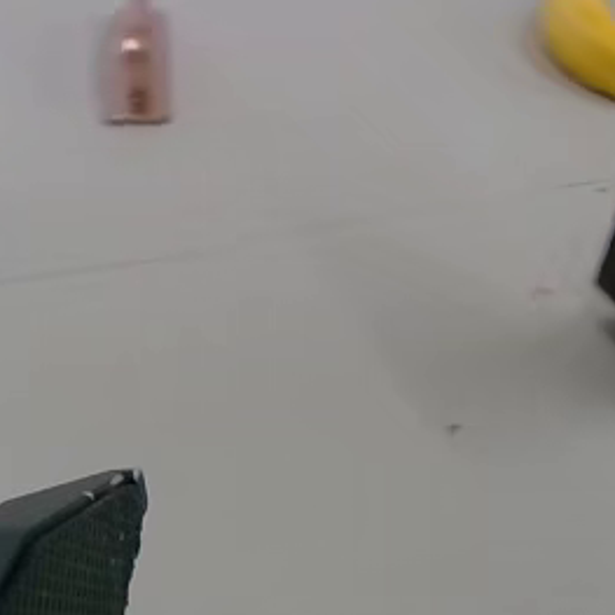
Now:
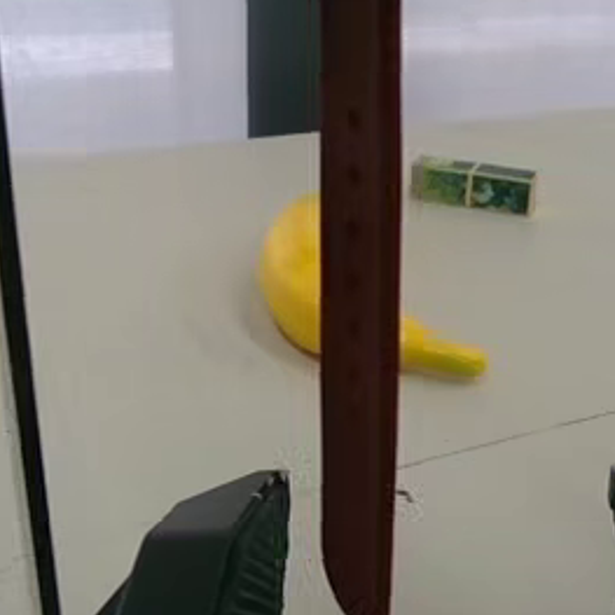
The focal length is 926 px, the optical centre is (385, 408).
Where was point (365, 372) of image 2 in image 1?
moved
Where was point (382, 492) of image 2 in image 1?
moved
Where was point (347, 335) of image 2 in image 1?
moved
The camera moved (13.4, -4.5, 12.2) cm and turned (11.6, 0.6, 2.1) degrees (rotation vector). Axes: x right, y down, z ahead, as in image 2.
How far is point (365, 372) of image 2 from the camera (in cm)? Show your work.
In image 1: it moved, so can't triangulate
Depth by eye ≈ 11.3 cm
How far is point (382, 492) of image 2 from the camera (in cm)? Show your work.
In image 1: it moved, so can't triangulate
Depth by eye ≈ 12.0 cm
